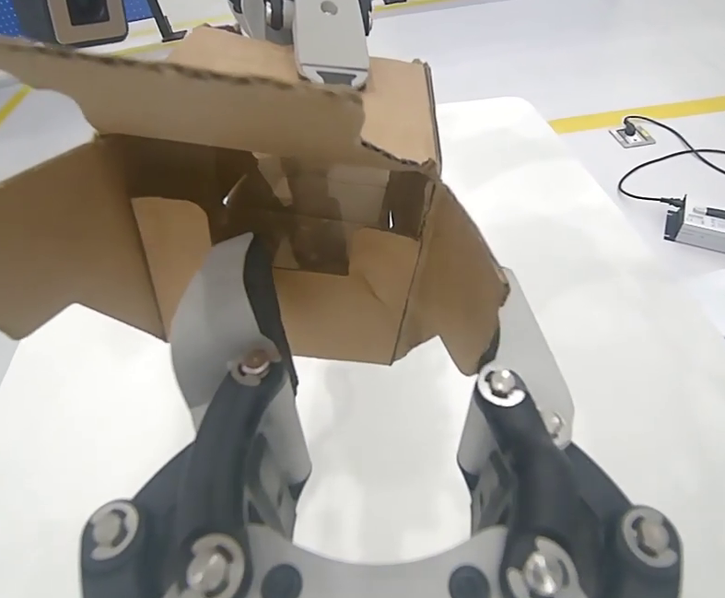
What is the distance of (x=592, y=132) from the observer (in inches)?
61.38

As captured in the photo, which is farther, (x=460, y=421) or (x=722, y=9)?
(x=722, y=9)

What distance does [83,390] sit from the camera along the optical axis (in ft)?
1.195

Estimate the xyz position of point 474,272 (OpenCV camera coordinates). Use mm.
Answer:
(29, -7, 111)

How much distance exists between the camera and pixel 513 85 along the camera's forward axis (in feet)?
6.007

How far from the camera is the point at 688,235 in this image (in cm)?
114.7

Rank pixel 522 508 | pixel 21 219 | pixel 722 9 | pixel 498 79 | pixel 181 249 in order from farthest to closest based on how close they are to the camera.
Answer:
1. pixel 722 9
2. pixel 498 79
3. pixel 181 249
4. pixel 21 219
5. pixel 522 508

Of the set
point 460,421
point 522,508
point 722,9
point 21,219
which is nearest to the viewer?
point 522,508

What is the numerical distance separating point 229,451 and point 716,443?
0.342 meters

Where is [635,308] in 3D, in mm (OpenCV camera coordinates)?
(232, 8, 362)

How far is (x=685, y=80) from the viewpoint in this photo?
66.56 inches

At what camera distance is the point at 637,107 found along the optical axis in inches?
63.51

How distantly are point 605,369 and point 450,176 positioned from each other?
0.908 ft

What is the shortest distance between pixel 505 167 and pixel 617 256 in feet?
0.565

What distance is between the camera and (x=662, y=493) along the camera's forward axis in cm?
26.9

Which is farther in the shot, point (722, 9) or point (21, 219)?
point (722, 9)

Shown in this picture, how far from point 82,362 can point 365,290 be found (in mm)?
348

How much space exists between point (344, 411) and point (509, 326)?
0.247 meters

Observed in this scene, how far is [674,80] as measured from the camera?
170.2cm

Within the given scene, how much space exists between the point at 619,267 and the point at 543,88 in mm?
1718

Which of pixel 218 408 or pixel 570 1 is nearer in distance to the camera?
pixel 218 408

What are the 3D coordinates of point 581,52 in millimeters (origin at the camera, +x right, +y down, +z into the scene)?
(1027, -1152, 1935)

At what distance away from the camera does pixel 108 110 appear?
0.269 feet
